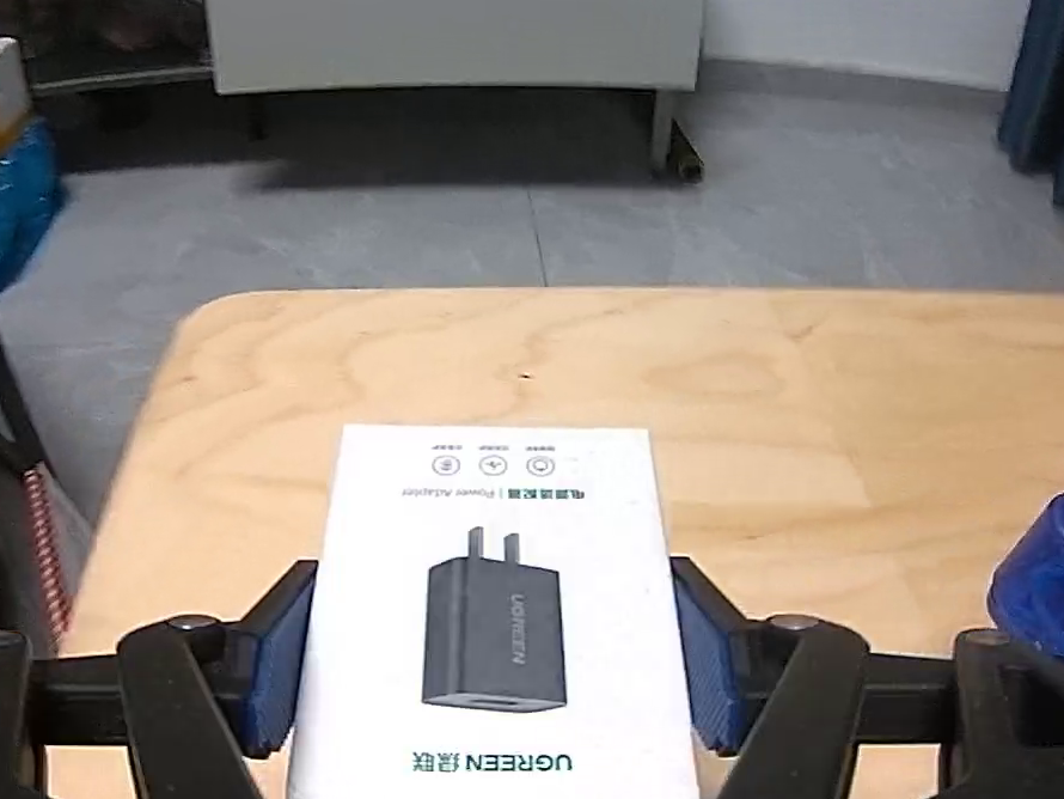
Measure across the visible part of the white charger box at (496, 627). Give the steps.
Real size ≈ 5.1 cm
Edges: (309, 631), (676, 624)
Apparent size = √((676 − 309)² + (631 − 624)²) = 367 px
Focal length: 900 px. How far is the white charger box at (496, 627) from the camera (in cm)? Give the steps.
Distance from the camera = focal length × real size / apparent size = 900 × 5.1 / 367 = 12.5 cm
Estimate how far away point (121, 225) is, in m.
1.06
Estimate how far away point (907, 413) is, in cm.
27.2
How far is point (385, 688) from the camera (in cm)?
11.4
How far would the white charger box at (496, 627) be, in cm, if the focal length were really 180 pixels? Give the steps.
Distance from the camera = focal length × real size / apparent size = 180 × 5.1 / 367 = 2.5 cm
